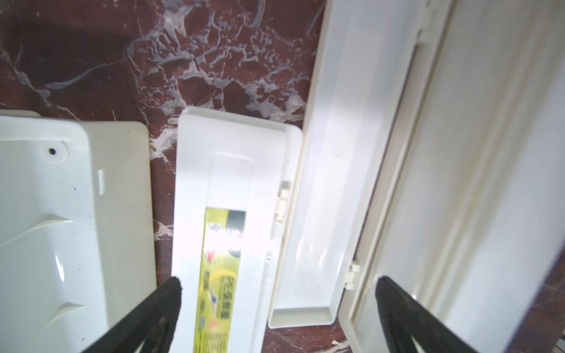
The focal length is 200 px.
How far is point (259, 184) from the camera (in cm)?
14.8
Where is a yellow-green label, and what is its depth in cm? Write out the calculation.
Pixel: (224, 222)
Edge pixels: (199, 280), (236, 283)
Size in the image = √((236 - 199)² + (283 - 280)²) = 37 px
True size ≈ 3.0 cm
Depth = focal length × true size / size in the image = 200 × 3.0 / 37 = 16.2 cm
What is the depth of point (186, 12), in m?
0.145
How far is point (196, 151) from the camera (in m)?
0.136
